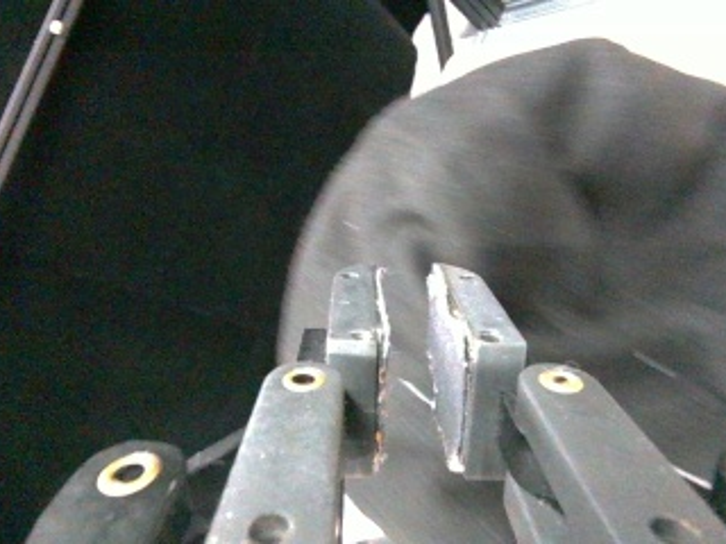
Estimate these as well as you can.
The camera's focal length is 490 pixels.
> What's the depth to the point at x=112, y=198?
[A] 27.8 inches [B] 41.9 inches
B
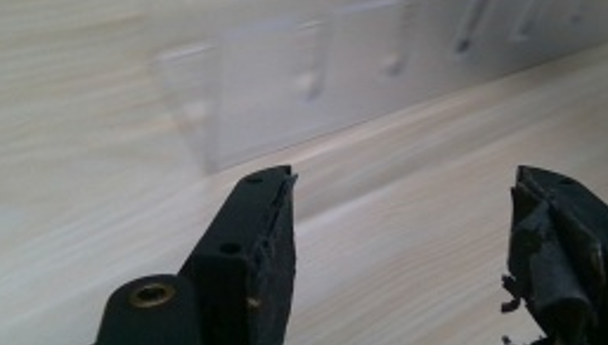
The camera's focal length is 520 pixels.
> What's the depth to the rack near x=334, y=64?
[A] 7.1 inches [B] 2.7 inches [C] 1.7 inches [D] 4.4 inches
A
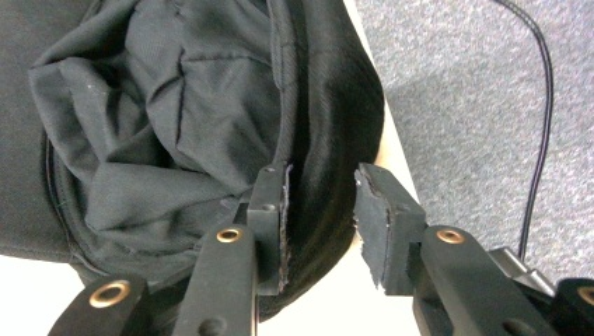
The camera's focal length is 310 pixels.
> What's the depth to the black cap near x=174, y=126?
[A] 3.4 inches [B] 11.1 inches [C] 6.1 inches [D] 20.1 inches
C
